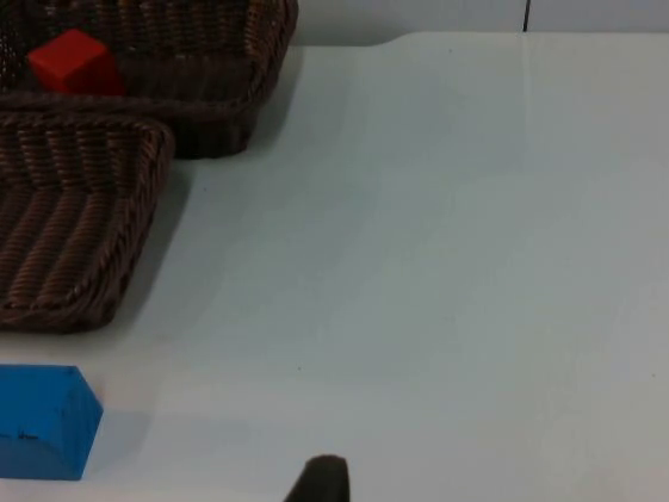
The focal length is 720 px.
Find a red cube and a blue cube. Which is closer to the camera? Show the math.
Red cube: at (73, 64), depth ≈ 59.1 cm
Blue cube: at (51, 411), depth ≈ 40.4 cm
Compare the depths: 40.4 < 59.1
Closer to the camera: blue cube
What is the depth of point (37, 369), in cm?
42.4
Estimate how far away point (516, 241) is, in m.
0.542
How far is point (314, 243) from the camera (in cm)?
54.8
